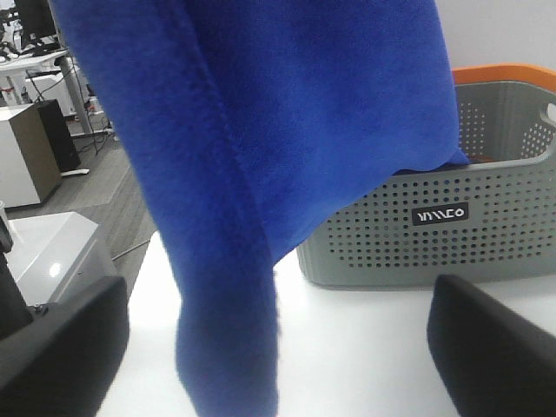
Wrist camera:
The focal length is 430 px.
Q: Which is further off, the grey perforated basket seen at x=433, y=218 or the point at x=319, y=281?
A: The point at x=319, y=281
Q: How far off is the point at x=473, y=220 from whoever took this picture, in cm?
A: 40.4 cm
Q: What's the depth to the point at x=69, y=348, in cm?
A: 8.9 cm
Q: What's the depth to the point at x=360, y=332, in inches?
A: 16.5 in
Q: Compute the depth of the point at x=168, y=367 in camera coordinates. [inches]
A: 16.6 in
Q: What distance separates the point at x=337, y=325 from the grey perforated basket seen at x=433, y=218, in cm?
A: 14.0 cm
